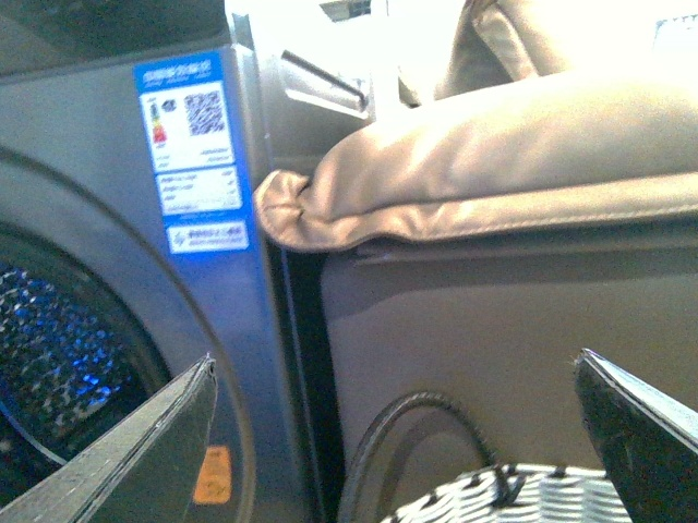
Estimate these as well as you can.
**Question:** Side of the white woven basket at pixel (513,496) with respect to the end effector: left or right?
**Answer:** Going by the photo, right.

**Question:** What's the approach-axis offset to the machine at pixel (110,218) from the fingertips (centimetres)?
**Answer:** 22.6 cm ahead.

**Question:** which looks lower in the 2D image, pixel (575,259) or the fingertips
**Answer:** In the 2D image, the fingertips appear lower than pixel (575,259).

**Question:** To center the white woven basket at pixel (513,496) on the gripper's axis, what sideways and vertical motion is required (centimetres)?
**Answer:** The alignment correction needed for the white woven basket at pixel (513,496) in the gripper's frame is 11.3 cm right and 23.9 cm down.

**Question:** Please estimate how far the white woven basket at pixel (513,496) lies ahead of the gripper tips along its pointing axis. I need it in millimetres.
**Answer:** Around 117 mm forward.

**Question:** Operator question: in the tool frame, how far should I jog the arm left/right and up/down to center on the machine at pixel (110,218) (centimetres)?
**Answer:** Aligning the claw with the machine at pixel (110,218) in the gripper's frame takes 19.1 cm left and 6.2 cm down.

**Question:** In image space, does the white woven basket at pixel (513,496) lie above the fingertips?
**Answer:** No.

